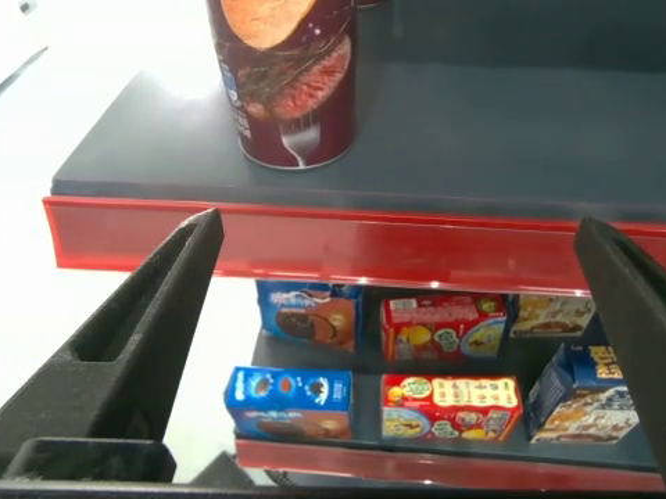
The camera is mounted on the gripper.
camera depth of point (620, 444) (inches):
19.3
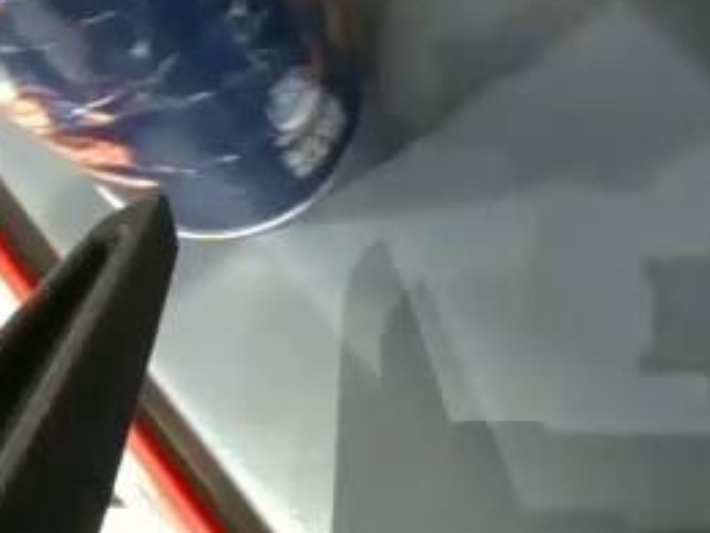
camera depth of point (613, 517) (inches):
7.2
